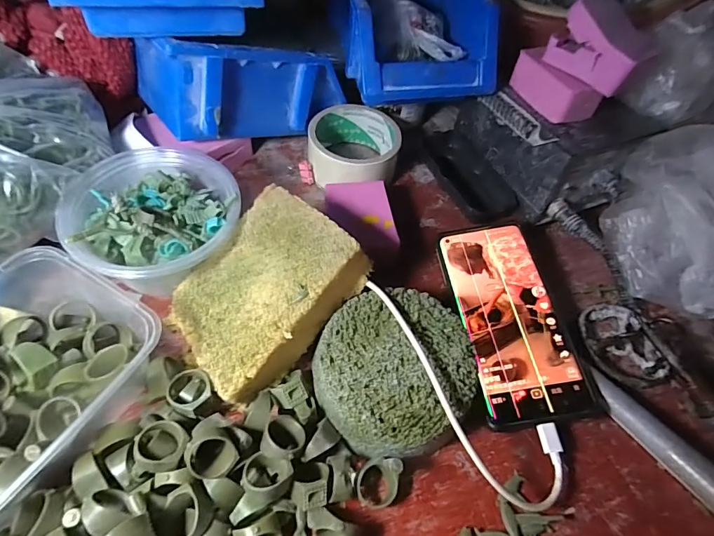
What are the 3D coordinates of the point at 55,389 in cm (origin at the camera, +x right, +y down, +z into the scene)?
(-17.5, 7.0, 23.8)

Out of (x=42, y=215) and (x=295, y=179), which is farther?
(x=295, y=179)

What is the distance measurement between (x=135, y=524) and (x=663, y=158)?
42.7 centimetres

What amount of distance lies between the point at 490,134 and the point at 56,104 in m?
0.36

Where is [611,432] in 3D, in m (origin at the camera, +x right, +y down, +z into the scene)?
(0.180, 0.116, 0.290)

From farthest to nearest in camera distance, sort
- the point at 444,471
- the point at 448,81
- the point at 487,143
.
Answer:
the point at 487,143 > the point at 448,81 > the point at 444,471

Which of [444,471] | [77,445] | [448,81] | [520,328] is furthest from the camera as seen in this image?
[448,81]

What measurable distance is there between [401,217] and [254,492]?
253 mm

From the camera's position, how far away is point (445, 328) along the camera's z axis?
10.81 inches

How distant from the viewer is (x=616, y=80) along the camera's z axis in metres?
0.31

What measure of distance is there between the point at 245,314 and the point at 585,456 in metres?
0.25

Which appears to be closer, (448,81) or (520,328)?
(520,328)

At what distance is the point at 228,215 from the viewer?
286 millimetres

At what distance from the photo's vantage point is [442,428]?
0.792 feet

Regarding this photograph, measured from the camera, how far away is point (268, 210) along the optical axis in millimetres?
292

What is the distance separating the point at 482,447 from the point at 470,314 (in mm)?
93

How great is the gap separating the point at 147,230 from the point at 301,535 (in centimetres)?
21.2

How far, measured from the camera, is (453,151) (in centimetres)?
43.0

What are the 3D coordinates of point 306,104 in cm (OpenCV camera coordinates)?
(-4.7, -15.3, 38.2)

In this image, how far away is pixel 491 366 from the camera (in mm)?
294

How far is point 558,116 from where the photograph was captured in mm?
339

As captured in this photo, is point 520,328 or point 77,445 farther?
point 520,328

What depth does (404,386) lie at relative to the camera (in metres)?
0.25
